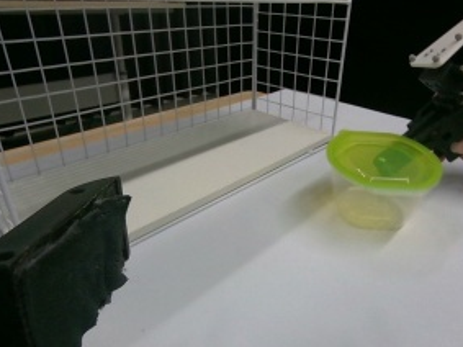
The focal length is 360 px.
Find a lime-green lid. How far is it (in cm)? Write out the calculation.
Location: (386, 162)
Opposite edges: (328, 157), (441, 166)
Span in pixels = sqrt((441 - 328)^2 + (166 - 157)^2) = 113 px
Actual span ≈ 10.0 cm
Depth = focal length * actual span / span in pixels = 360 * 10.0 / 113 = 31.9 cm
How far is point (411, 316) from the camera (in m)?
0.247
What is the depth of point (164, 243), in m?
0.305
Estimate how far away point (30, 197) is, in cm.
32.9
